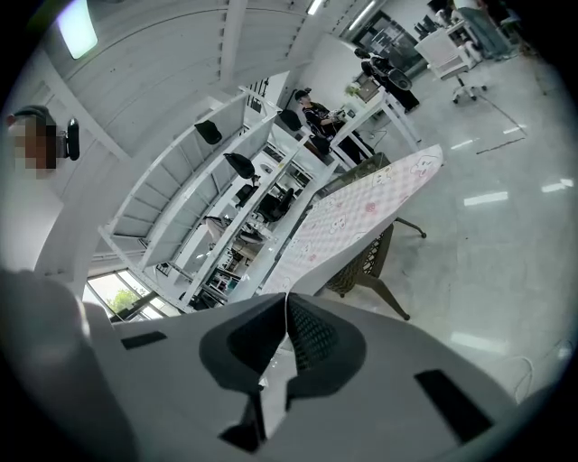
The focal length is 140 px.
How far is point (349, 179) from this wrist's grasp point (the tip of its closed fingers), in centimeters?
71.1

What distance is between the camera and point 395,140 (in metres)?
1.591

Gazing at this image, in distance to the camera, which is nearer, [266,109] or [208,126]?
[208,126]

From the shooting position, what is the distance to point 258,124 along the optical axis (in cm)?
101.5

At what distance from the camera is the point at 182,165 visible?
3.503ft

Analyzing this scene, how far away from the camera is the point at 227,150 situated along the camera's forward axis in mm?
896

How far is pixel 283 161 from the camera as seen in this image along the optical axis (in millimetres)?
1066

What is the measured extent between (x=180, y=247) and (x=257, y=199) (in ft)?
3.233

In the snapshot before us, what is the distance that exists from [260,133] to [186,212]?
103.8 cm

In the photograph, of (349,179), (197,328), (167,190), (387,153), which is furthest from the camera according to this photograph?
(387,153)

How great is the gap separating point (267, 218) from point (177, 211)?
3.851ft

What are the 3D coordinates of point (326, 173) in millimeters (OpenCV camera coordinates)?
(388, -586, 1359)

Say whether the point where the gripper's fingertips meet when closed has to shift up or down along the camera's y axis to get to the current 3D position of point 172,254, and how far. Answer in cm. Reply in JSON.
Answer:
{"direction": "down", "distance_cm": 19.8}

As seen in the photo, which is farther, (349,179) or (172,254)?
(172,254)

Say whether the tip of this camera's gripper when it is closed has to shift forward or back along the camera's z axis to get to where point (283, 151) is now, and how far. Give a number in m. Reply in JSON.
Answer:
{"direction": "forward", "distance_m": 1.542}

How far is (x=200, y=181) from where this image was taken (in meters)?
0.829

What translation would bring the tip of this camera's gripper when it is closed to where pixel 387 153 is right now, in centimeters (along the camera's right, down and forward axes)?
(148.3, -118.6, 153.1)

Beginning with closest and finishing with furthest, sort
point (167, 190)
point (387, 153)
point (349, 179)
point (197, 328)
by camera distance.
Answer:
point (197, 328) < point (349, 179) < point (167, 190) < point (387, 153)

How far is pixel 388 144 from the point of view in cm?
170.3

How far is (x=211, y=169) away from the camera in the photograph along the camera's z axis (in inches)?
34.51

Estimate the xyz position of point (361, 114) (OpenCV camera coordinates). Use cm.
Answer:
(68.8, -110.2, 98.4)

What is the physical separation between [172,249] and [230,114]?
145.5cm

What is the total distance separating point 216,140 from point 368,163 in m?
1.086

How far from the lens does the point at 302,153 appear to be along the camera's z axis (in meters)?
1.637

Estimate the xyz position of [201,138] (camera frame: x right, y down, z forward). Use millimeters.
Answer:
(-828, -853, 1012)

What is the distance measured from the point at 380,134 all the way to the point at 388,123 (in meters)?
0.348

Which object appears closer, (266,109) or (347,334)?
(347,334)
